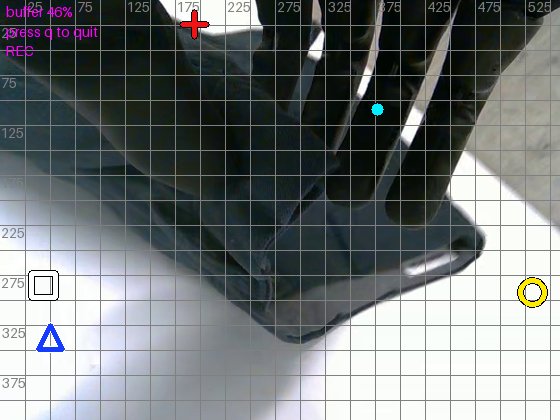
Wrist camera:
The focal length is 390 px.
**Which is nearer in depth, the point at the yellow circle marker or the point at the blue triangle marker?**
the point at the blue triangle marker

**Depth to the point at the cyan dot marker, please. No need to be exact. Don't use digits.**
five inches

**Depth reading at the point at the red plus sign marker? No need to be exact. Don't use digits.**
twenty inches

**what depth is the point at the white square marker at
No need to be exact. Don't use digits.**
eight inches

